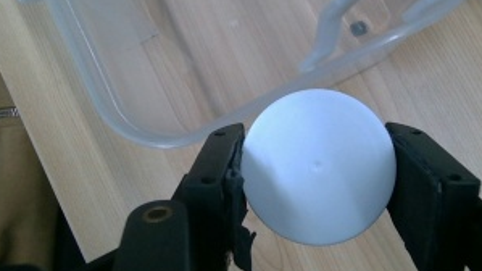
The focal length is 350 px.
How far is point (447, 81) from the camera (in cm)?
25.7
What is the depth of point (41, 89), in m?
0.26
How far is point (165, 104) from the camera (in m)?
0.25
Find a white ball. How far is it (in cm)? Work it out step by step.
Location: (319, 166)
Endpoints: (319, 89), (319, 244)
Size in the image = 244 - 89 = 155 px
Physical size ~ 3.5 cm
Depth = focal length * physical size / size in the image = 350 * 3.5 / 155 = 7.9 cm
